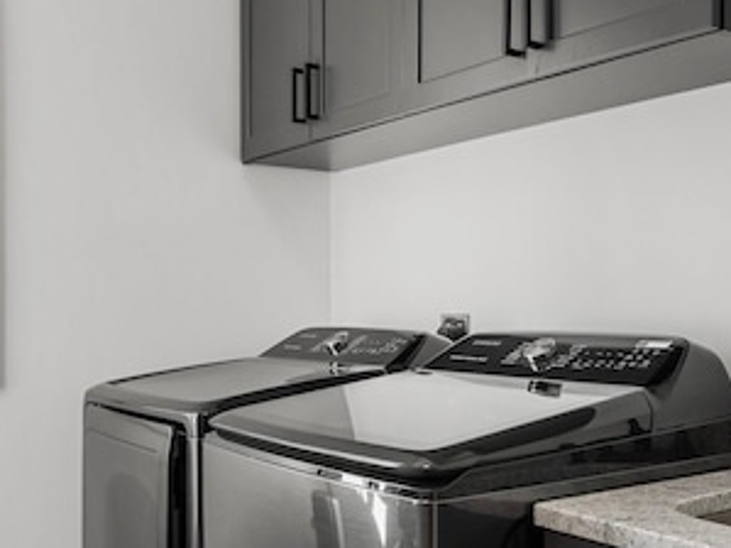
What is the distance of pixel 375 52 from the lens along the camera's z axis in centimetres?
243

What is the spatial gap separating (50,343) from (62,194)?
0.42m

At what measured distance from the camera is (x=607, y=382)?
172 centimetres

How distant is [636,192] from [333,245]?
1394mm

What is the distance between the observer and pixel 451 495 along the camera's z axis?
1362mm

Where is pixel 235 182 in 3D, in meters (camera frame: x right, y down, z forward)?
(-0.40, -0.29, 3.14)

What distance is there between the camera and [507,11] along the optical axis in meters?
1.95

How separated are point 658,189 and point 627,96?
0.71 feet

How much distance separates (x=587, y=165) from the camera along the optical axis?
226cm

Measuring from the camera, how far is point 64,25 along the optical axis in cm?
288

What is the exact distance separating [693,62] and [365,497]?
1.01m

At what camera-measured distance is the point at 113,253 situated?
9.62 feet

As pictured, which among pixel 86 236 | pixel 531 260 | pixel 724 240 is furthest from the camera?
pixel 86 236

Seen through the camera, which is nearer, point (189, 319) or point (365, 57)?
point (365, 57)

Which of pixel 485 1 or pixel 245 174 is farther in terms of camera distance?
pixel 245 174

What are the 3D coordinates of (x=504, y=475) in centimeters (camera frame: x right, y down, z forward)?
(21, 30, 142)

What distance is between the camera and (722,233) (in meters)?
1.93

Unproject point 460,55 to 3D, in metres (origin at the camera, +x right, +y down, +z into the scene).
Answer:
(0.21, -0.47, 2.10)

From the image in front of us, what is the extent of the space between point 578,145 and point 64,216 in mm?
1466

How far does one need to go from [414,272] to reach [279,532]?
1300 millimetres

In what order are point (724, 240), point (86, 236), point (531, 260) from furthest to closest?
point (86, 236) → point (531, 260) → point (724, 240)

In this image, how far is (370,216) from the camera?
3.12 m
